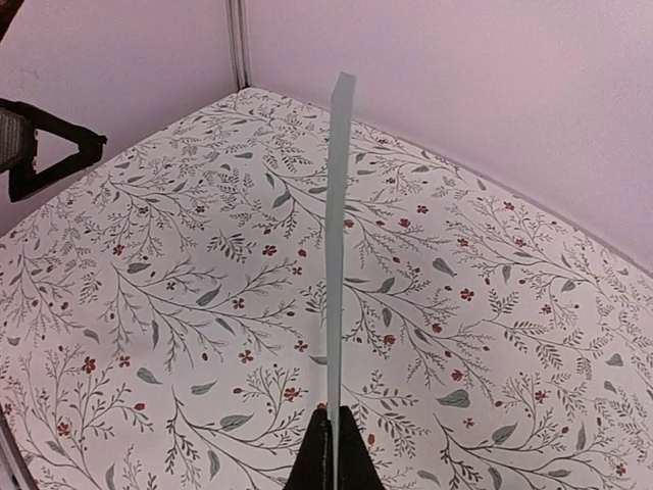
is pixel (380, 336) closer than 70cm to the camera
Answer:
Yes.
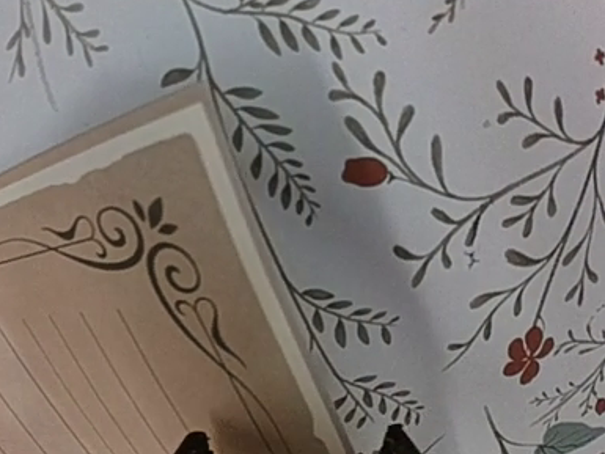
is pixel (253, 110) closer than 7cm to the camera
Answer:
No.
